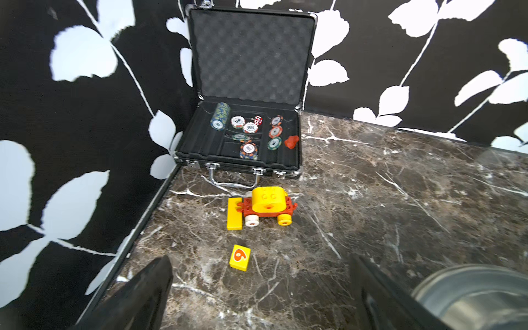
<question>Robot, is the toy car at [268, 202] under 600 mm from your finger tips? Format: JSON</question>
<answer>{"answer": true}</answer>
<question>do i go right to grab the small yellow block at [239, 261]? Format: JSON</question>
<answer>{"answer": false}</answer>
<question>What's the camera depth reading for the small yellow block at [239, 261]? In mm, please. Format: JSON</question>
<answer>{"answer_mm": 301}</answer>
